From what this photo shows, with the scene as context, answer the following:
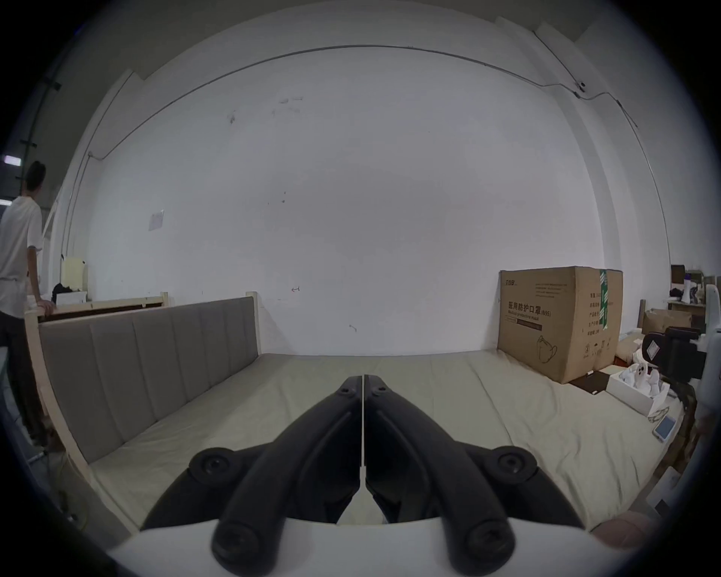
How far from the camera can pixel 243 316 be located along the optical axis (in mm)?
1034

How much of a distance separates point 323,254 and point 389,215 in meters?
0.439

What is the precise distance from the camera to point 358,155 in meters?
1.166

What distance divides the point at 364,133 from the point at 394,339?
1321 millimetres

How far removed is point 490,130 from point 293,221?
62.29 inches

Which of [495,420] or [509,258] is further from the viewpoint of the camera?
[509,258]

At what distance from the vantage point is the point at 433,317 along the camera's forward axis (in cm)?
118.7

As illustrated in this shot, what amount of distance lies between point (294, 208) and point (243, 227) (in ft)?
1.206

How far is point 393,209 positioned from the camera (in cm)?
117.2

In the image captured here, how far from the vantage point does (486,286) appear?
3.832ft

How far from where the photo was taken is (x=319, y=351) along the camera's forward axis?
1.213 m

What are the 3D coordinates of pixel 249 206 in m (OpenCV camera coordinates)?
(-0.728, -0.542, 1.203)

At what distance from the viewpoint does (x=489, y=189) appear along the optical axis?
1.135 meters

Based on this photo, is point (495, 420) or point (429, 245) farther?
point (429, 245)

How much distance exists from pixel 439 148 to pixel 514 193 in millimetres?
596

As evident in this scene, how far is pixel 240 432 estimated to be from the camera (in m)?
0.460

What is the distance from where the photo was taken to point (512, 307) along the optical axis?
104.0 centimetres

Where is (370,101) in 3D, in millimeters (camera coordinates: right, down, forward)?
(65, -1350, 1146)

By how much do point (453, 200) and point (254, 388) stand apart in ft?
4.730

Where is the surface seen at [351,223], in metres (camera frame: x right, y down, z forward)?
(-0.053, -0.380, 1.184)
